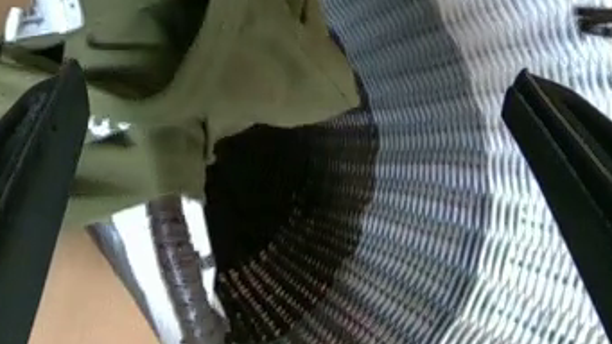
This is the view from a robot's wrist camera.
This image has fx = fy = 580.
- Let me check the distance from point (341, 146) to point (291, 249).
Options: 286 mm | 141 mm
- 141 mm
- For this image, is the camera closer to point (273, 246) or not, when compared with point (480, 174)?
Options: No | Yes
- No
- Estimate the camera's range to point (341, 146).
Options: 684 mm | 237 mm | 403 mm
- 684 mm
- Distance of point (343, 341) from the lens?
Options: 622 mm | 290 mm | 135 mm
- 622 mm
